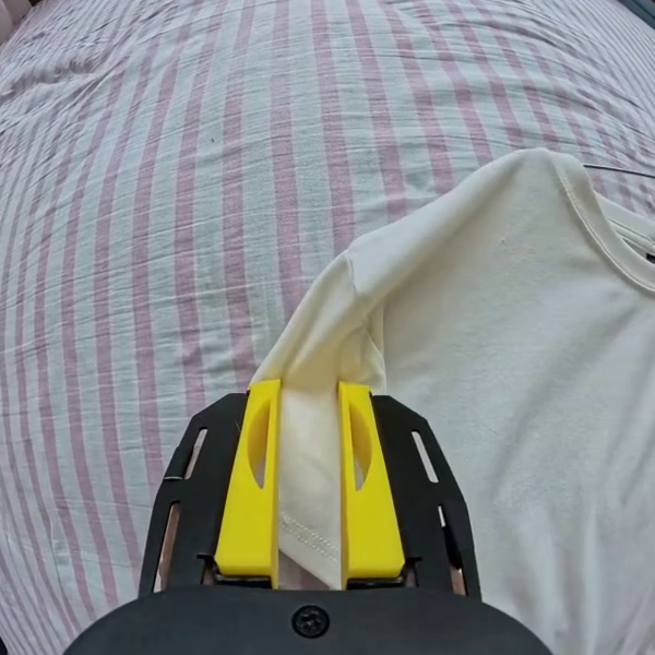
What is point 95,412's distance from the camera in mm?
203

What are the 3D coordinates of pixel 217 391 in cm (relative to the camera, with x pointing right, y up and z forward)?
(-7.7, -4.3, 20.4)

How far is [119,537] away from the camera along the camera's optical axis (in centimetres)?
18.6

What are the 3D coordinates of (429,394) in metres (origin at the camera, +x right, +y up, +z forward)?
(0.068, -0.042, 0.193)

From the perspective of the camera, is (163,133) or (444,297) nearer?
(444,297)

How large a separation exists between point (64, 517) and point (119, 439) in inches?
4.97

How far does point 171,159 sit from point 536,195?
299mm

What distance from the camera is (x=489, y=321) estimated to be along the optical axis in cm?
19.8

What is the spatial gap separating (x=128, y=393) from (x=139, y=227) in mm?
137

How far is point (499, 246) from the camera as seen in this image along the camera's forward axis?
0.20 meters

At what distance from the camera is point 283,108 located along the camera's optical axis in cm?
23.0

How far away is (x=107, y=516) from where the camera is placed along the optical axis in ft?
0.62

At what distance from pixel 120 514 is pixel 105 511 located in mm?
18

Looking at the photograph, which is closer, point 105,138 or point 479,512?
point 479,512

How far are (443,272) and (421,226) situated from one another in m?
0.03

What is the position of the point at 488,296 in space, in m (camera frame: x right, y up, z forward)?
(0.112, 0.025, 0.201)

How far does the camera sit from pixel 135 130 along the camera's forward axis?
23.9 cm

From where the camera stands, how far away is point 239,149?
0.23 meters

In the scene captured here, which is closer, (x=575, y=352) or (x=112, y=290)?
(x=575, y=352)

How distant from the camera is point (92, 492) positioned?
19.2 centimetres

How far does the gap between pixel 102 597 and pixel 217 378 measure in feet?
0.91
